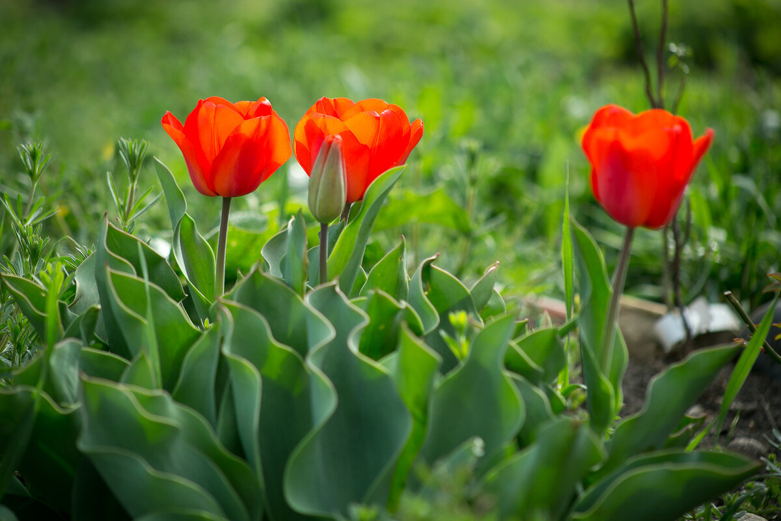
Query: How wide does the unopened tulip bud located at column 328, row 181 measure in cm? Just the number.
Result: 2.0
Query: length the unopened tulip bud located at column 328, row 181 please
In cm, please. Just the number.
Result: 4.7
Query: Camera-to-wavy-edged leaf located at column 595, row 333 range in cm? Just the number.
Result: 52.7
